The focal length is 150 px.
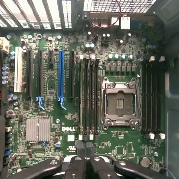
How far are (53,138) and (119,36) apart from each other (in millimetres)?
242

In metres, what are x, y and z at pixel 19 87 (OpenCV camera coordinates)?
(-0.133, -0.003, 0.268)

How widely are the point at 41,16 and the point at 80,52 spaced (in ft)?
0.316

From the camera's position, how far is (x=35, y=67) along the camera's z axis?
0.284m

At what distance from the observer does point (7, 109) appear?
0.275m

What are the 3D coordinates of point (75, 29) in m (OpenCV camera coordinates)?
(-0.029, -0.119, 0.292)

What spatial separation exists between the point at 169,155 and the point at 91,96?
18.8cm

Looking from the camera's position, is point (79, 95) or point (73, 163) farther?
point (79, 95)

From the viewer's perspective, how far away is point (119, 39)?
0.988 feet

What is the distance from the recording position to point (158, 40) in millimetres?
314

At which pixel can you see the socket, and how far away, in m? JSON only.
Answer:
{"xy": [119, 102], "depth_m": 0.297}

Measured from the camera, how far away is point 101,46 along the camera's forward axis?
301mm

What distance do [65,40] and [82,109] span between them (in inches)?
5.58

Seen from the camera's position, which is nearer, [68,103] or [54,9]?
[54,9]

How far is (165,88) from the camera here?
30.9cm

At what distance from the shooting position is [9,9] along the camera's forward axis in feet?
0.713

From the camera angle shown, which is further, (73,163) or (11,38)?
(11,38)

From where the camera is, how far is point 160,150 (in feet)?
0.999
